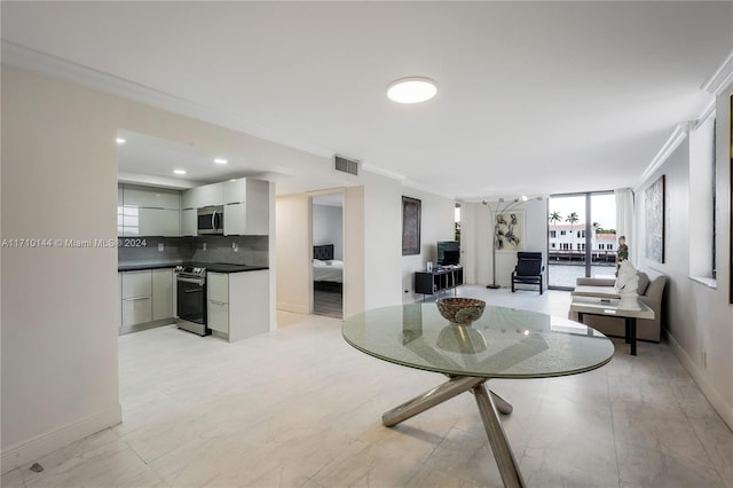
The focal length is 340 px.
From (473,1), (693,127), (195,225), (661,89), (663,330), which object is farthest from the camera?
(195,225)

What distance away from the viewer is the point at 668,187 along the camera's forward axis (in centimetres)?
420

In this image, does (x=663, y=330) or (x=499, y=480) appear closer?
(x=499, y=480)

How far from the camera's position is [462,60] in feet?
6.66

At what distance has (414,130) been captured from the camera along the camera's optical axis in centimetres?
333

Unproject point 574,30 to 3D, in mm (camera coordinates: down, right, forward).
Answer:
(-1095, 1065, 1752)

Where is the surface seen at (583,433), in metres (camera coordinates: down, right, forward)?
(1.18, 1.36, 2.14)

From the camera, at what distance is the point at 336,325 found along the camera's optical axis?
486 cm

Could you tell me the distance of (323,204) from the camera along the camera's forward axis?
884 centimetres

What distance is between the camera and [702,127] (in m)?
3.07

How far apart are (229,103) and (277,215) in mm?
3448

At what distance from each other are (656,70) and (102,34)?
128 inches

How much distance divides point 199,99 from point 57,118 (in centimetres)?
86

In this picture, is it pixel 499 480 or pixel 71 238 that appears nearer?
pixel 499 480

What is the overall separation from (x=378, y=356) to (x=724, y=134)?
109 inches

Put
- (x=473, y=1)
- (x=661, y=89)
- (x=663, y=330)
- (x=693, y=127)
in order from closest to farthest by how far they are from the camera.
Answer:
(x=473, y=1)
(x=661, y=89)
(x=693, y=127)
(x=663, y=330)

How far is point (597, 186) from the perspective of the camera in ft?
22.6

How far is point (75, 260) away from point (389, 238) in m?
3.97

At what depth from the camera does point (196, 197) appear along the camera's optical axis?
5016 millimetres

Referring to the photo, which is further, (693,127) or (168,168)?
(168,168)

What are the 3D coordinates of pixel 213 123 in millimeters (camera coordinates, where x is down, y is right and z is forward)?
(-1010, -1278, 2857)

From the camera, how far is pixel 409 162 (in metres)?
4.67

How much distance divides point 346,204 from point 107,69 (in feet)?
10.6
